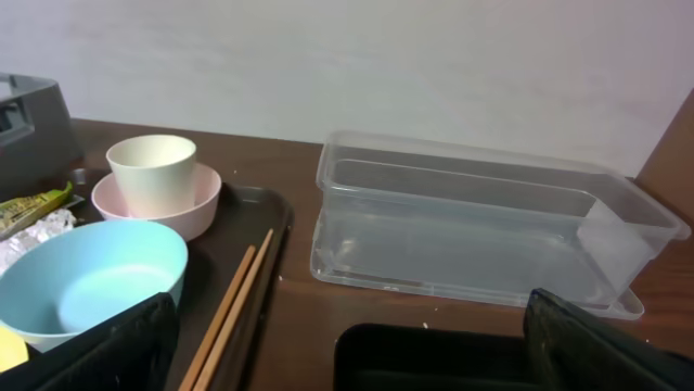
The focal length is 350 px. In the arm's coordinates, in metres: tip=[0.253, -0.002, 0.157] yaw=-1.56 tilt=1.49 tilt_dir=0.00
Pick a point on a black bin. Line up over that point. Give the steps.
Black bin: at (434, 358)
Going straight down, the gripper lands: below the picture
Error right in the picture ≈ 0.077 m
Error up in the picture ≈ 0.100 m
Picture right, in the arm's axes = (cos(yaw), sin(yaw)) = (cos(-1.56), sin(-1.56)) = (0.011, -1.000)
Picture up, in the arm's axes = (-sin(yaw), cos(yaw)) = (1.000, 0.011)
Move = error right * picture right + error up * picture up = 0.077 * (0.011, -1.000) + 0.100 * (1.000, 0.011) = (0.101, -0.076) m
Target = tip + move = (0.253, -0.002) + (0.101, -0.076) = (0.354, -0.078) m
Distance to move = sqrt(0.101^2 + (-0.076)^2) = 0.126 m
Lined up to begin with (within 0.02 m)? 0.126 >= 0.02, so no
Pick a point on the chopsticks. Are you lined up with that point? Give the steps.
Chopsticks: at (233, 310)
Going straight down, the gripper lands: below the picture
Error right in the picture ≈ -0.080 m
Error up in the picture ≈ 0.142 m
Picture right, in the arm's axes = (cos(yaw), sin(yaw)) = (cos(-1.56), sin(-1.56)) = (0.011, -1.000)
Picture up, in the arm's axes = (-sin(yaw), cos(yaw)) = (1.000, 0.011)
Move = error right * picture right + error up * picture up = -0.080 * (0.011, -1.000) + 0.142 * (1.000, 0.011) = (0.141, 0.082) m
Target = tip + move = (0.253, -0.002) + (0.141, 0.082) = (0.394, 0.080) m
Distance to move = sqrt(0.141^2 + 0.082^2) = 0.163 m
Lined up (within 0.02 m)? 0.163 >= 0.02, so no
